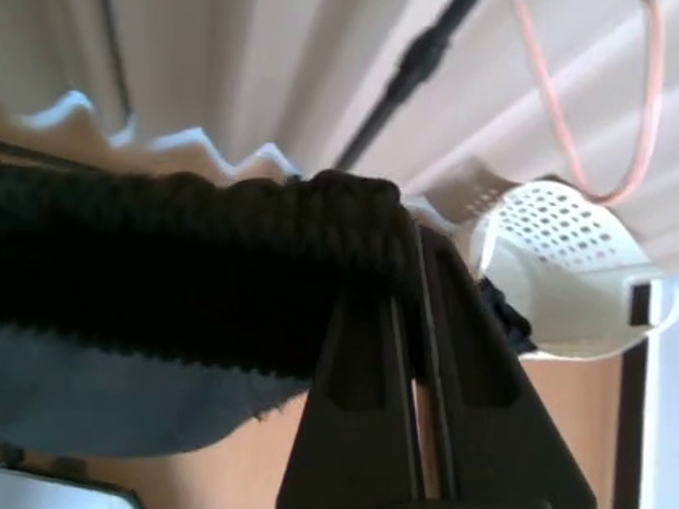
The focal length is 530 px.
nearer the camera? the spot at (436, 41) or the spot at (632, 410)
the spot at (436, 41)
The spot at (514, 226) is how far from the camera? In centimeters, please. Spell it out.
one hundred thirty-one centimetres
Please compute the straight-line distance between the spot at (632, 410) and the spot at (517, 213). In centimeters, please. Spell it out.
sixty-four centimetres
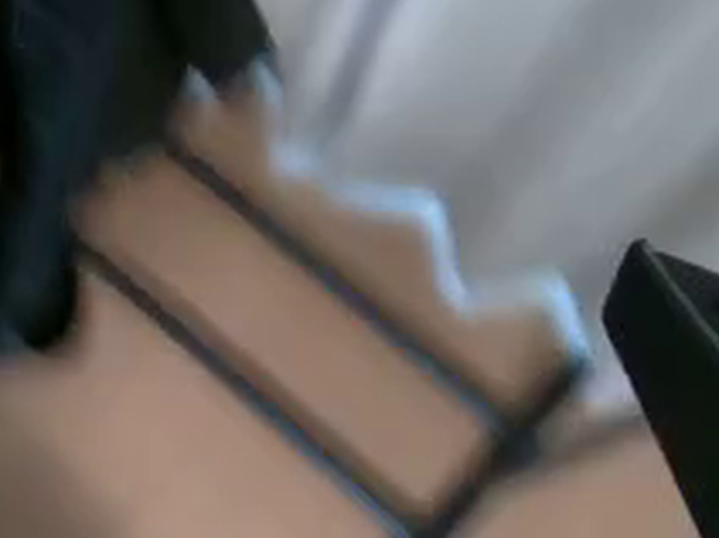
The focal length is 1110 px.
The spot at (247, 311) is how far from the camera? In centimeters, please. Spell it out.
one hundred twenty-seven centimetres
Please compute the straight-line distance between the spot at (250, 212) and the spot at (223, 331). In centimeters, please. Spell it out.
fifteen centimetres
